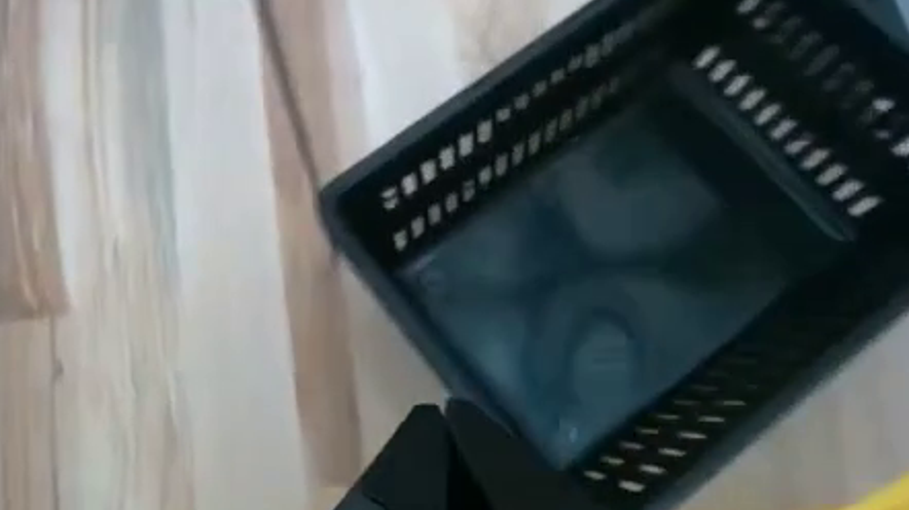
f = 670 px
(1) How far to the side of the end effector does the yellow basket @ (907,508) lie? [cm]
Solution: right: 13.3
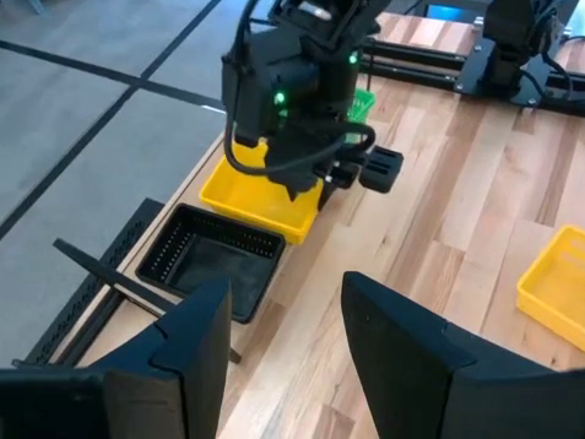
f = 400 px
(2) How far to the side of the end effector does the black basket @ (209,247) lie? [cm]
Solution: left: 6.7
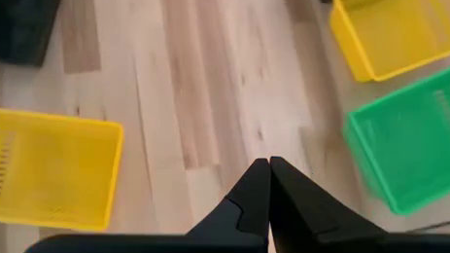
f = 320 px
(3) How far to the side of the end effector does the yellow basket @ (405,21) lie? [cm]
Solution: right: 21.7
